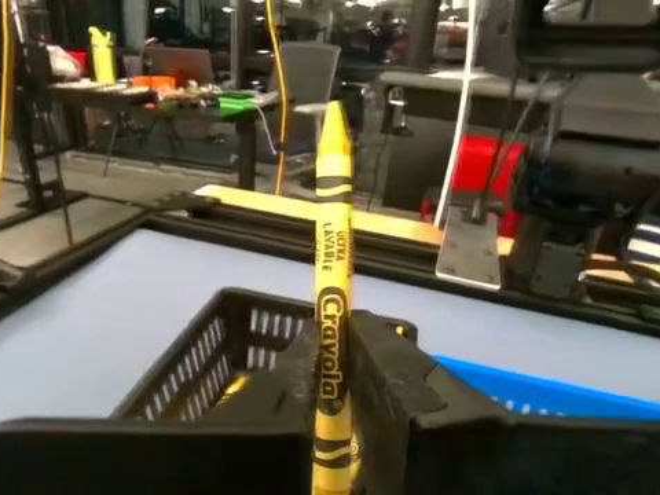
Query: I want to know how far the spot at pixel x=149, y=167 is from the black tray at pixel x=213, y=359.
Result: around 344.7 centimetres
Query: I'm wondering how far the spot at pixel x=116, y=70 is from the spot at pixel x=550, y=223.
Result: around 214.3 centimetres
Query: Depth of the black tray at pixel x=213, y=359 from the viewer?
Result: around 23.7 centimetres
